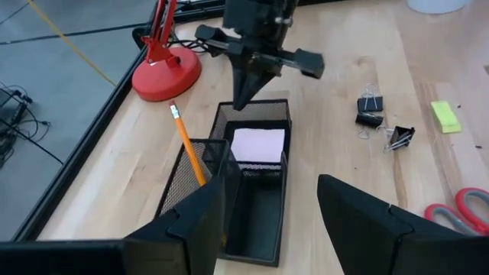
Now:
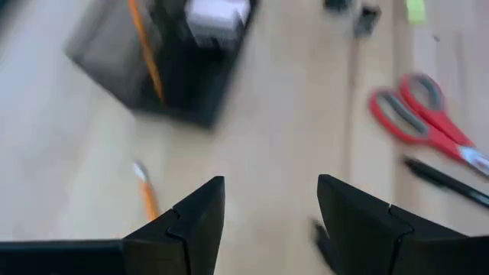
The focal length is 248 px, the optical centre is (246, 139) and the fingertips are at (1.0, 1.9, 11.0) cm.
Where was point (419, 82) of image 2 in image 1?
[475, 196]
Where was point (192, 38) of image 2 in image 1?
[240, 170]
